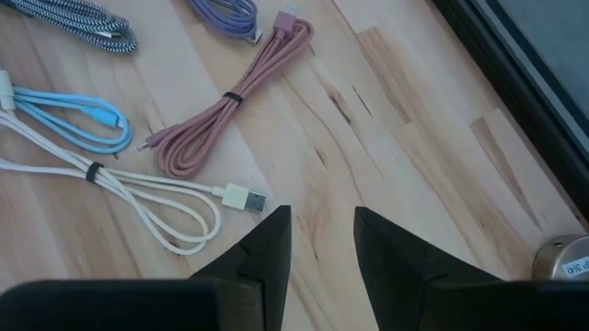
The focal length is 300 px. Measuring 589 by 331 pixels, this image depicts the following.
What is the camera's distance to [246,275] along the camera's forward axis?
61mm

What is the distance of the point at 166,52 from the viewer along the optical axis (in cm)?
22.7

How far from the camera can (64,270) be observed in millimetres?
180

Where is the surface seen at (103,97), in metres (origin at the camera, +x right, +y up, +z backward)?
(-0.135, 0.049, -0.210)

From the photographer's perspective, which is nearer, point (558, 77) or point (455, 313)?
point (455, 313)

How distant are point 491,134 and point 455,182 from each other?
0.062m

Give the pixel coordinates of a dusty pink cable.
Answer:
(230,97)

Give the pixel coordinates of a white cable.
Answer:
[147,199]

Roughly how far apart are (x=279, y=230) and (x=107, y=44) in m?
0.208

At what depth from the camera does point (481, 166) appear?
25.3 centimetres

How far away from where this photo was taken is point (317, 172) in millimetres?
225

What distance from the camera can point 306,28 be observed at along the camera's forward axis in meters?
0.241

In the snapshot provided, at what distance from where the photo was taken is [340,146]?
234mm

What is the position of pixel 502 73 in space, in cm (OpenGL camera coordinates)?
(18.3, 8.4, -26.7)

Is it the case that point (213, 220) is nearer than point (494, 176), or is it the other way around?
point (213, 220)

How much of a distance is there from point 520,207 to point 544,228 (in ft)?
0.084

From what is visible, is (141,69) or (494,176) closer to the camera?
(141,69)

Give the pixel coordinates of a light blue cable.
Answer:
(68, 124)

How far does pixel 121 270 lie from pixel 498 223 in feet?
0.906

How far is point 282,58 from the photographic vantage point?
0.233m
